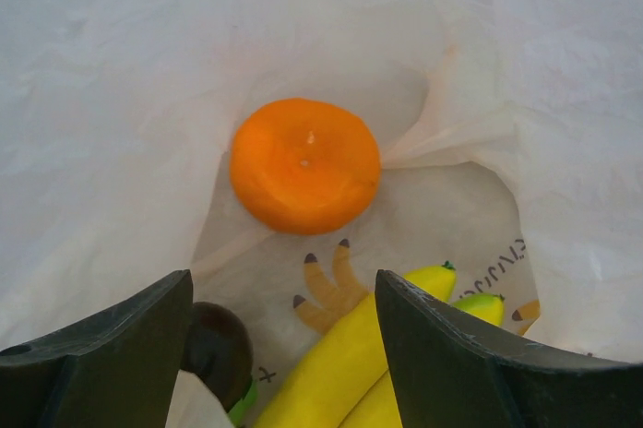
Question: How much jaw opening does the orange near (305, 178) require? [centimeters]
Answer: Maybe 9.6 cm.

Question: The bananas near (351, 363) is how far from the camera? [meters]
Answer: 0.205 m or so.

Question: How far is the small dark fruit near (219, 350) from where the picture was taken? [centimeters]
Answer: Around 19.3 cm.

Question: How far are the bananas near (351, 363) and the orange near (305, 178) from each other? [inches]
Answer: Just about 4.3 in.

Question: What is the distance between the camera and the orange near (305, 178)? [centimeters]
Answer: Its depth is about 24.7 cm.

